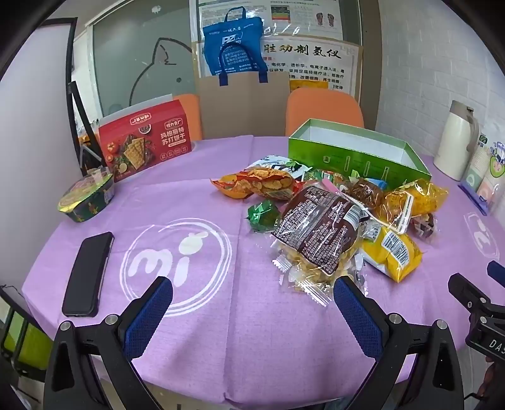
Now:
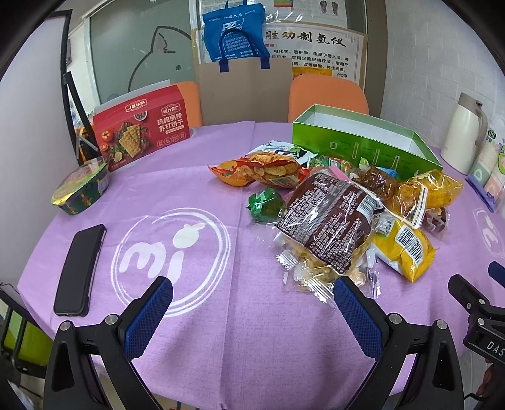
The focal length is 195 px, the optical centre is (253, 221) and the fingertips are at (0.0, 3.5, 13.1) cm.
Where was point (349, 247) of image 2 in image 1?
[336, 251]
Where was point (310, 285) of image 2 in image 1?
[303, 286]
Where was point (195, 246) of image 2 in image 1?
[200, 253]
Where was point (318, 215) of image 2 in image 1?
[309, 224]
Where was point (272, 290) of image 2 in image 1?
[270, 291]
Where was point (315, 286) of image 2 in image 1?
[308, 286]
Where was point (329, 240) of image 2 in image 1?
[319, 245]
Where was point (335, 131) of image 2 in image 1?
[328, 146]
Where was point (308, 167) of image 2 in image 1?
[302, 180]
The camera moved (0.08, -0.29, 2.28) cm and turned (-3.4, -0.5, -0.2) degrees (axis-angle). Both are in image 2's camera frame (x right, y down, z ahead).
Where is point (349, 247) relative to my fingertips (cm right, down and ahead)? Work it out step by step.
In image 1: (336, 251)
Lens distortion: too large to triangulate
Estimated depth ≈ 13.6 cm
Right of the camera ≈ 7.4 cm
Down from the camera ≈ 2.0 cm
From the fingertips = (right, down, depth) - fingertips = (7.4, 2.0, 13.6) - (0.0, 3.5, 13.1) = (7.4, -1.5, 0.5) cm
If I closed now, would that point be between the fingertips? no
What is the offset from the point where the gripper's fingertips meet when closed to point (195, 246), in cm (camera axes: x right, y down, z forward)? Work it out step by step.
In image 1: (200, 253)
Lens distortion: small
With the camera's turn undone = (200, 253) rotated by (3.4, 0.5, 0.2) degrees = (202, 241)
Parallax in x = 202 - 195 = 7 px, too small to triangulate
Estimated depth ≈ 20.3 cm
Right of the camera ≈ -6.2 cm
Down from the camera ≈ 2.7 cm
From the fingertips = (right, down, depth) - fingertips = (-6.2, 2.7, 20.3) - (0.0, 3.5, 13.1) = (-6.2, -0.8, 7.2) cm
If I closed now, would that point be between the fingertips? no
